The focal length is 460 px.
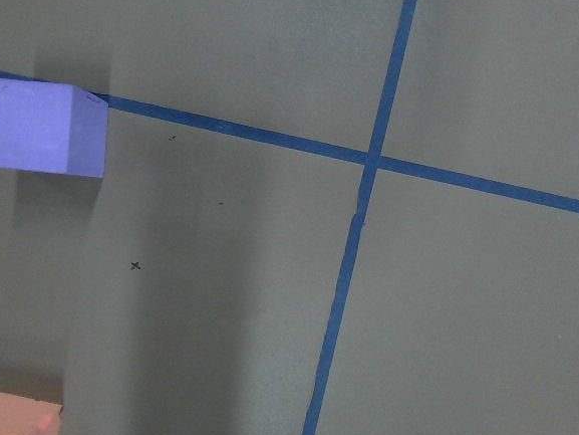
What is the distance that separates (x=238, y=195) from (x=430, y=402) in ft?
0.749

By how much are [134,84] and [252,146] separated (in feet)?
0.346

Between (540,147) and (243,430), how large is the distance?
1.082 ft

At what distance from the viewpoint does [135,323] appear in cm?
37.6

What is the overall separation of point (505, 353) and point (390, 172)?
0.173 metres

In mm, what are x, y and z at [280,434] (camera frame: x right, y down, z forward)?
(-7, 176, 378)

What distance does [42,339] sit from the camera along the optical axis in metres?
0.377

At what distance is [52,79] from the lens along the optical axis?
370 mm

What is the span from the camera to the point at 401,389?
0.376 metres

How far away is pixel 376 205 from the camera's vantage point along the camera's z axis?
0.371 m

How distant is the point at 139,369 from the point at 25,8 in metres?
0.303

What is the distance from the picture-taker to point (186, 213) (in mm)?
373

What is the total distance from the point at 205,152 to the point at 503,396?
311mm

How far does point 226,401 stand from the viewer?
0.378 metres

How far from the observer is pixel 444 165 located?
370mm

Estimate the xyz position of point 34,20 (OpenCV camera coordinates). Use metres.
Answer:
(-0.204, -0.157, 0.368)

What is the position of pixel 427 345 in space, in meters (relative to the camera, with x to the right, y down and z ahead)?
(0.112, 0.103, 0.375)

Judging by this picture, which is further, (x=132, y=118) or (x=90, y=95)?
(x=132, y=118)

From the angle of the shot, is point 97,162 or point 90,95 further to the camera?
point 97,162

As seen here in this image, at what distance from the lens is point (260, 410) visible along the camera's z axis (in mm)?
378
